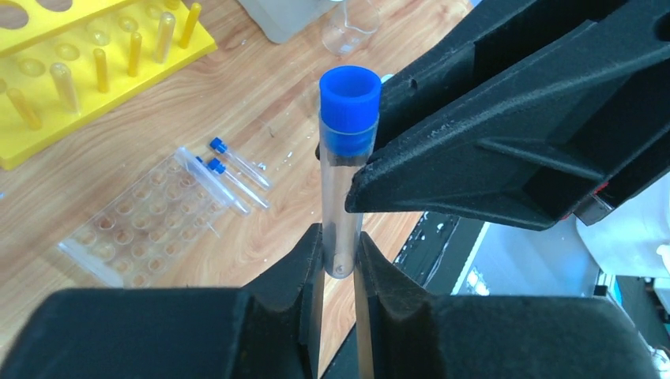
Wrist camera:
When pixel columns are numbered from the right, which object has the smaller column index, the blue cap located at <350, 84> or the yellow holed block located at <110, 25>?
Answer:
the blue cap
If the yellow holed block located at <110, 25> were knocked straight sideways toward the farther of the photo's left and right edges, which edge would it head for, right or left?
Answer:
right
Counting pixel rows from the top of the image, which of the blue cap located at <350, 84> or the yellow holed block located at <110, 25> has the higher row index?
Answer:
the blue cap
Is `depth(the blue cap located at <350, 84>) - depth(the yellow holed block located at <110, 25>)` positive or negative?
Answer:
negative
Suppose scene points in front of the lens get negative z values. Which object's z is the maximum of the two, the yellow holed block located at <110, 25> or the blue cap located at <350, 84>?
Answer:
the blue cap
